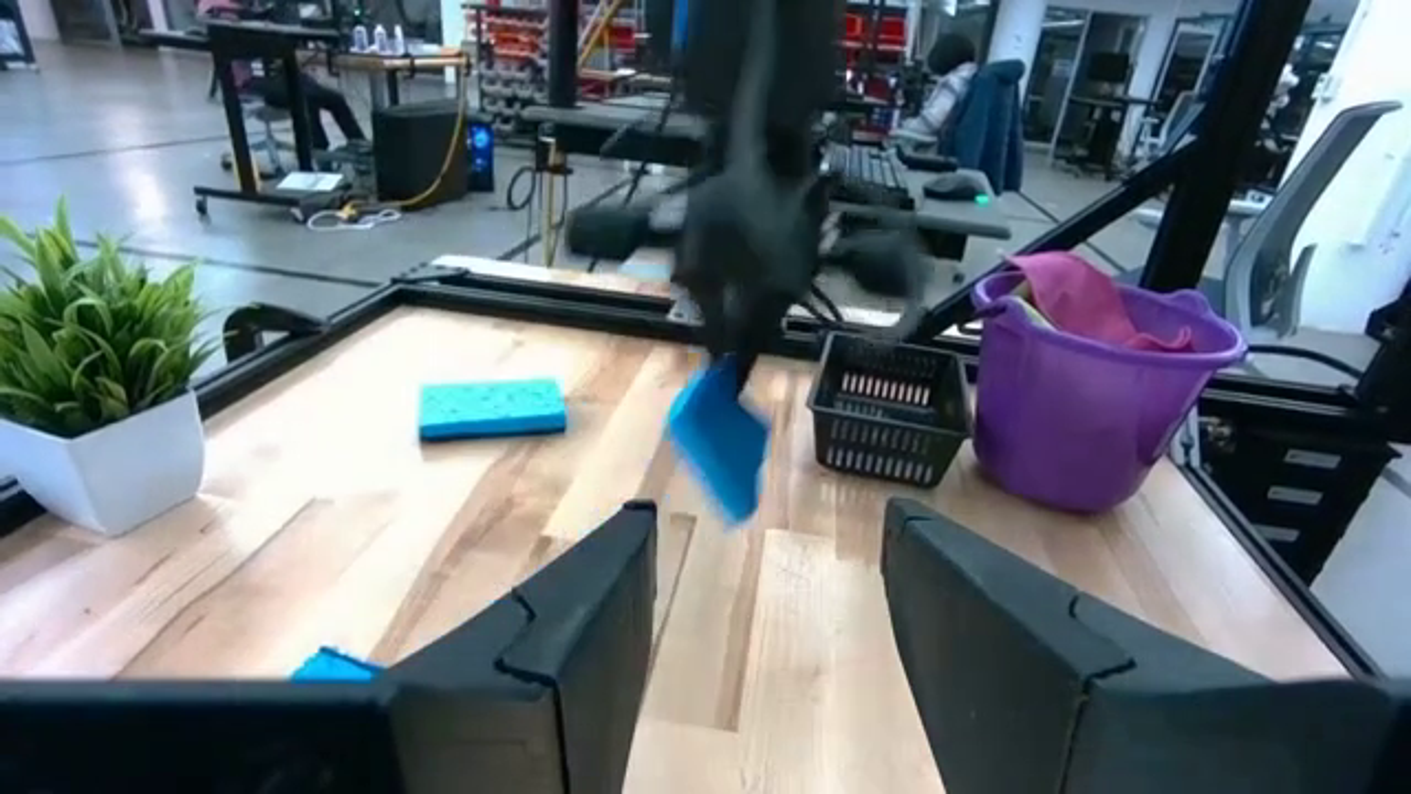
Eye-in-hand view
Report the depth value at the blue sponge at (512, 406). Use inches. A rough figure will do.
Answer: 21 inches
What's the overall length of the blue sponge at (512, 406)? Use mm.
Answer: 105 millimeters
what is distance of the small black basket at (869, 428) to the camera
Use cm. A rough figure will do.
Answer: 49 centimeters
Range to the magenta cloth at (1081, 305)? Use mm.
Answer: 511 millimeters
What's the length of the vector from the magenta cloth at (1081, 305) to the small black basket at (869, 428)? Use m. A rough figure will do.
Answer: 0.18 meters
